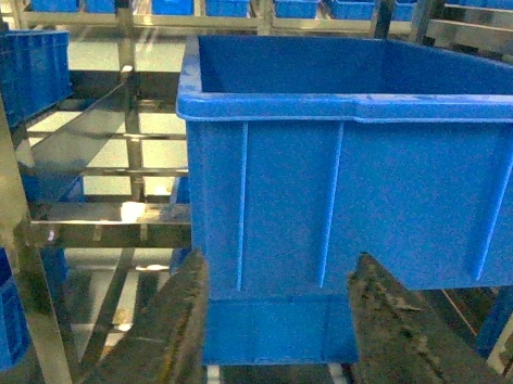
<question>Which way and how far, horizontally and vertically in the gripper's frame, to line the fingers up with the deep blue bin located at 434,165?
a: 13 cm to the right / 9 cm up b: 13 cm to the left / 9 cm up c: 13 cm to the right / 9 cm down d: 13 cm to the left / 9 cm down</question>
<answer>c</answer>
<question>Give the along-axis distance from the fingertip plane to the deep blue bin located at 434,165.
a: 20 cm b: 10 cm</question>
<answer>a</answer>
